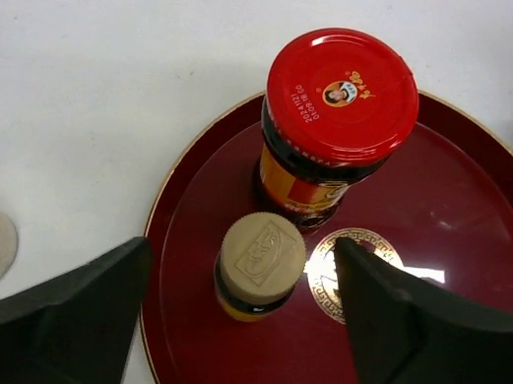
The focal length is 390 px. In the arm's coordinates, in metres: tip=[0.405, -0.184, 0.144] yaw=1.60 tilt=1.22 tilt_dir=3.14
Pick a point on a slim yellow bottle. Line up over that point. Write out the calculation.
Slim yellow bottle: pixel (258, 262)
Spot straight below the gripper: (240, 246)
Gap right in the image: about 0.004 m
Gap up in the image: about -0.010 m
Image right, in the arm's axes = (cos(yaw), sin(yaw)) = (cos(1.60), sin(1.60)) = (-0.029, 1.000)
Image up, in the arm's axes = (-sin(yaw), cos(yaw)) = (-1.000, -0.029)
Move = gap right * image right + gap up * image up = 0.004 * (-0.029, 1.000) + (-0.010) * (-1.000, -0.029) = (0.010, 0.004) m
New position = tip + move = (0.405, -0.184) + (0.010, 0.004) = (0.415, -0.180) m
Length of the move = sqrt(0.010^2 + 0.004^2) = 0.011 m
Already lined up (within 0.02 m)? 0.011 < 0.02, so yes
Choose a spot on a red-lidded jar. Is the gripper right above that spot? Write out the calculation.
Red-lidded jar: pixel (339, 95)
Spot straight below the gripper: (240, 246)
Gap right in the image: about 0.040 m
Gap up in the image: about 0.064 m
Image right, in the arm's axes = (cos(yaw), sin(yaw)) = (cos(1.60), sin(1.60)) = (-0.029, 1.000)
Image up, in the arm's axes = (-sin(yaw), cos(yaw)) = (-1.000, -0.029)
Move = gap right * image right + gap up * image up = 0.040 * (-0.029, 1.000) + 0.064 * (-1.000, -0.029) = (-0.065, 0.038) m
New position = tip + move = (0.405, -0.184) + (-0.065, 0.038) = (0.340, -0.146) m
Length of the move = sqrt((-0.065)^2 + 0.038^2) = 0.075 m
Lined up (within 0.02 m)? 0.075 >= 0.02, so no
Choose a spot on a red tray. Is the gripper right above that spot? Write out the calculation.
Red tray: pixel (457, 258)
Spot straight below the gripper: (240, 246)
Gap right in the image: about 0.170 m
Gap up in the image: about 0.022 m, ignoring height (the point only appears below the landing spot because of the viewpoint)
Image right, in the arm's axes = (cos(yaw), sin(yaw)) = (cos(1.60), sin(1.60)) = (-0.029, 1.000)
Image up, in the arm's axes = (-sin(yaw), cos(yaw)) = (-1.000, -0.029)
Move = gap right * image right + gap up * image up = 0.170 * (-0.029, 1.000) + 0.022 * (-1.000, -0.029) = (-0.027, 0.169) m
New position = tip + move = (0.405, -0.184) + (-0.027, 0.169) = (0.378, -0.015) m
Length of the move = sqrt((-0.027)^2 + 0.169^2) = 0.171 m
Lined up (within 0.02 m)? 0.171 >= 0.02, so no
